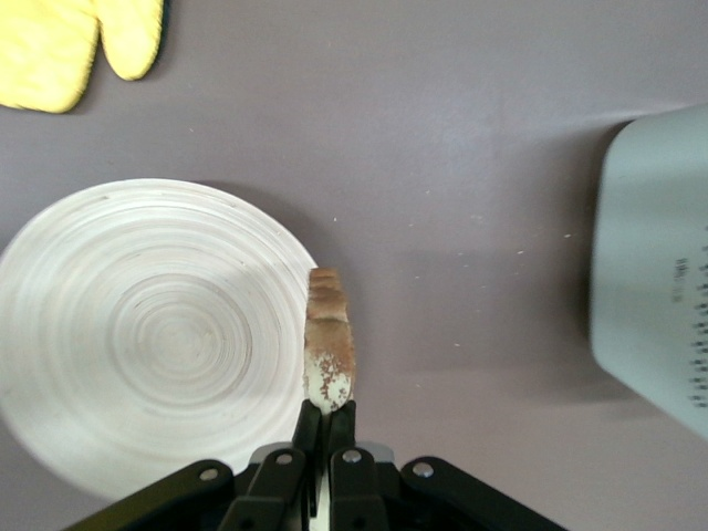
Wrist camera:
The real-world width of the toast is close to 0.017 m.
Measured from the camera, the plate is 0.391 m away.
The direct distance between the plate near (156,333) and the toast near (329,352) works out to 0.299 m.
